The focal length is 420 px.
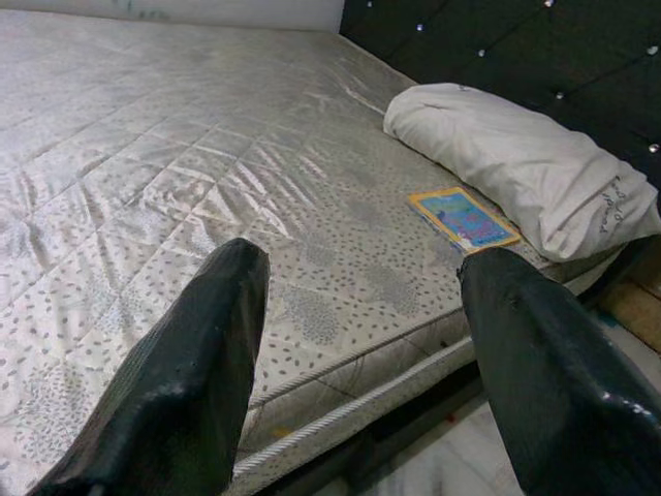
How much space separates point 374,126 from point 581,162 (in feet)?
1.715

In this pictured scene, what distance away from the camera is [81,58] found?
41.60 inches

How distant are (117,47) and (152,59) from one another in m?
0.108

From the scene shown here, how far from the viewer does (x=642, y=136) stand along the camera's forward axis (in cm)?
106.4

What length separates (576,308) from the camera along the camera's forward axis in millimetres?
73

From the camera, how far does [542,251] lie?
0.836 metres

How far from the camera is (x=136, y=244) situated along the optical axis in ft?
2.062

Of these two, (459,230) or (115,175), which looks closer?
(115,175)

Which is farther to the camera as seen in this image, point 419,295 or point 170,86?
point 170,86

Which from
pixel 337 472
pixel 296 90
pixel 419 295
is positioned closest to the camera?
pixel 419 295

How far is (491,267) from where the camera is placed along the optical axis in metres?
0.093

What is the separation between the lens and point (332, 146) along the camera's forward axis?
3.322 ft

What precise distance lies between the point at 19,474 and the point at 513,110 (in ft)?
3.636

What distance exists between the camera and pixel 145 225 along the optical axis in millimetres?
660

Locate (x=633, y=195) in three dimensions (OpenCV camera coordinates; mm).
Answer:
(642, -101, 896)

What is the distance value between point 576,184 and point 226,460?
0.942 meters

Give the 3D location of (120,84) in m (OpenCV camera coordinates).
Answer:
(-0.506, -0.380, 0.998)

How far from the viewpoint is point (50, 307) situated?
1.700 ft

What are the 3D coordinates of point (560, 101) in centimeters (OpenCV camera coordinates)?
(64.9, -40.3, 119.5)

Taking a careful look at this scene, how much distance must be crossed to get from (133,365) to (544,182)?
0.937 metres

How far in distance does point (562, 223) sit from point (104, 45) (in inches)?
48.44

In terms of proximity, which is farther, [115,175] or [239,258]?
[115,175]

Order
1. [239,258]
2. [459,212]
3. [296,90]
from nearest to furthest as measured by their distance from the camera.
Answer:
[239,258]
[459,212]
[296,90]
